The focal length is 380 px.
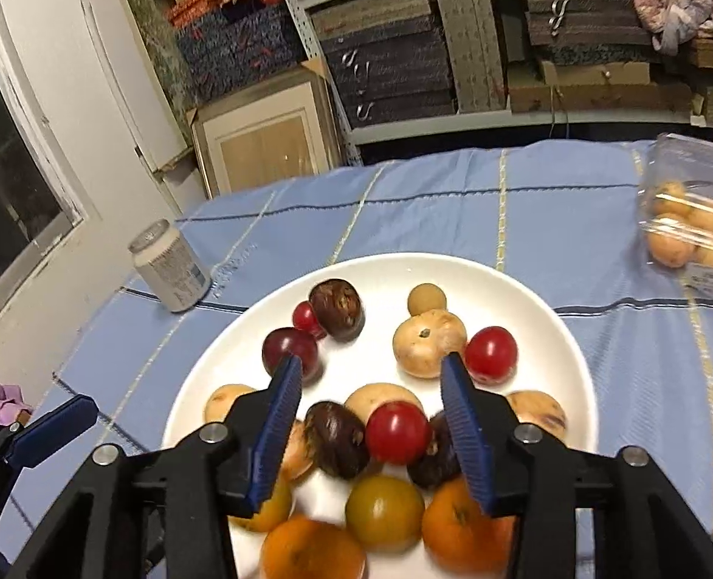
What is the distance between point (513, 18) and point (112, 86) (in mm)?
1476

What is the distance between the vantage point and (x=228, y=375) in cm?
26.2

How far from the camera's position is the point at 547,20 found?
0.75 metres

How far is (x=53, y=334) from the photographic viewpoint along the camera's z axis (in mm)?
973

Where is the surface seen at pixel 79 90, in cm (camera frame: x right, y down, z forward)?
(-101.6, -69.5, 92.7)

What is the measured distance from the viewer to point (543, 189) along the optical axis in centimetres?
33.2

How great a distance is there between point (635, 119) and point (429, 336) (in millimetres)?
1122

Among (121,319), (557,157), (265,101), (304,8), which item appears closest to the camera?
(557,157)

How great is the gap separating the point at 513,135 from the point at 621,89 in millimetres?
405

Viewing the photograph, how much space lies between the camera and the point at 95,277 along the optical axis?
1.12 m

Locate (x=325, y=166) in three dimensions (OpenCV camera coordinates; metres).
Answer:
(-0.105, -0.408, 1.199)

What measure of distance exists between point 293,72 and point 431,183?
949 millimetres

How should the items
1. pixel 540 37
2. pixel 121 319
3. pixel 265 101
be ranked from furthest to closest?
1. pixel 265 101
2. pixel 540 37
3. pixel 121 319

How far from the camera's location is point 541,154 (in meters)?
0.37

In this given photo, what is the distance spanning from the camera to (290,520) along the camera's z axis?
0.487 ft

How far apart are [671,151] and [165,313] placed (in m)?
0.53

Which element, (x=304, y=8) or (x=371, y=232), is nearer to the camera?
(x=371, y=232)

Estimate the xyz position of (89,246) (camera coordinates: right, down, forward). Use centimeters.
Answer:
(-96.6, -14.1, 109.3)

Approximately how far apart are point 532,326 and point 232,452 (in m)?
0.18

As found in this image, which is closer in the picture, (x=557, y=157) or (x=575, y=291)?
(x=575, y=291)

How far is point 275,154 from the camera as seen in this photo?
1.24 m

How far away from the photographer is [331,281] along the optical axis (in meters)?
0.27
